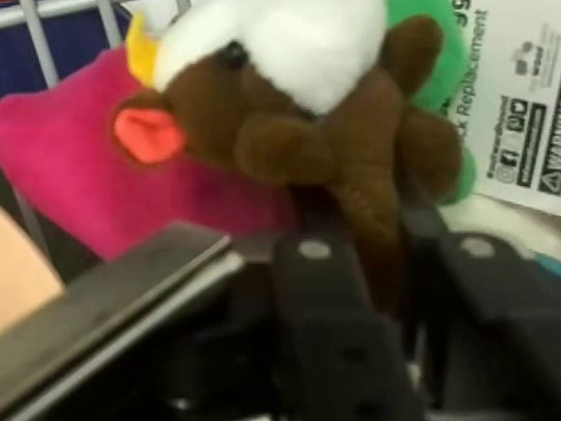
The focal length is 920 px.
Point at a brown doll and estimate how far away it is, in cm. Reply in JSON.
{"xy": [276, 76], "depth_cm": 16.7}
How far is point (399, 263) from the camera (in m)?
0.142
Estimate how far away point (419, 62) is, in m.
0.172
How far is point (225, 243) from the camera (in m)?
0.126
